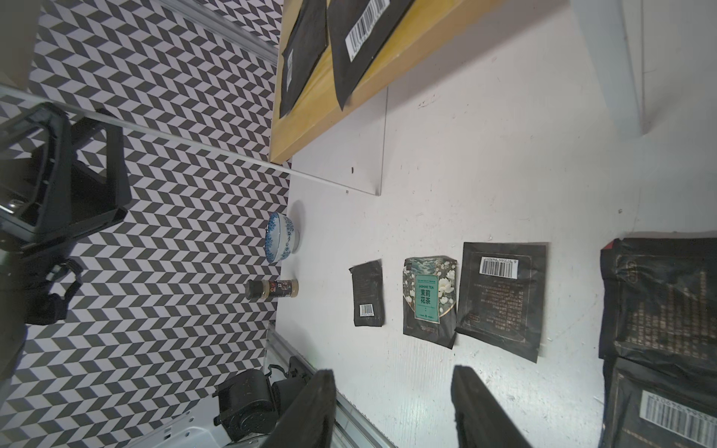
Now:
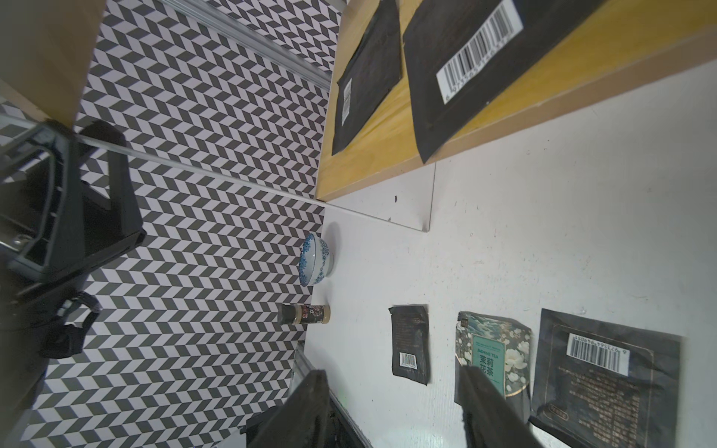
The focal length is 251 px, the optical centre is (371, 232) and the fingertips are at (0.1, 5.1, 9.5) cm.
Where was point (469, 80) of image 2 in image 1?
[363, 42]
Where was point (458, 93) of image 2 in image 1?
[358, 52]
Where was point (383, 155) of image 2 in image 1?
[316, 110]
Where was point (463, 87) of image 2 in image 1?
[360, 48]
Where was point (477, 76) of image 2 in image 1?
[368, 39]
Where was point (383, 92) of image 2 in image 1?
[315, 58]
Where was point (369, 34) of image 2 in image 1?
[305, 8]
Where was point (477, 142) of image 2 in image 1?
[372, 89]
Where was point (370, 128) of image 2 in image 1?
[307, 90]
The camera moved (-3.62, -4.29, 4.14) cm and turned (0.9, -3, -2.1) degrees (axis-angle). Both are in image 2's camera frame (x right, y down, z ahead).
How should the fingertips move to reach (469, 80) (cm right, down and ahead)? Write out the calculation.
In image 1: (363, 42)
Lens distortion: small
Without the rotation = (363, 42) rotated by (-0.9, 3, 2.1) degrees = (383, 48)
Parallax in x = 383 − 469 = -86 px
Pixels from centre = 383 − 371 = 12 px
Depth = (focal length × move right − pixels from centre × move ahead) / parallax = (251 × (-3.62) − 12 × 4.14) / (-86) = (-908.62 − 49.68) / (-86) = -958.3 / (-86) = 11.1 cm
Right of the camera ≈ 4.4 cm
Down from the camera ≈ -6.3 cm
Offset = (right, down, depth) − fingertips = (4.4, -6.3, 11.1) − (0.1, 5.1, 9.5) = (4.3, -11.4, 1.6) cm
Between the fingers? no
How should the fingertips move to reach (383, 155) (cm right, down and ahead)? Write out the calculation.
In image 1: (316, 110)
Lens distortion: small
Without the rotation = (316, 110) rotated by (-0.9, 3, 2.1) degrees = (334, 114)
Parallax in x = 334 − 383 = -49 px
Pixels from centre = 334 − 371 = -37 px
Depth = (focal length × move right − pixels from centre × move ahead) / parallax = (251 × (-3.62) − (-37) × 4.14) / (-49) = (-908.62 − (-153.18)) / (-49) = -755.44 / (-49) = 15.4 cm
Right of the camera ≈ 0.8 cm
Down from the camera ≈ -4.4 cm
Offset = (right, down, depth) − fingertips = (0.8, -4.4, 15.4) − (0.1, 5.1, 9.5) = (0.7, -9.5, 5.9) cm
Between the fingers? no
